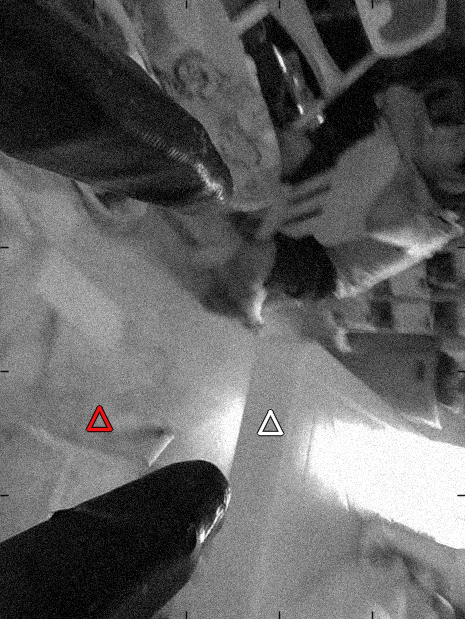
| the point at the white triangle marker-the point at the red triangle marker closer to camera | the point at the white triangle marker |
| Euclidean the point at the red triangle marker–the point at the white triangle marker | 80.5 centimeters |
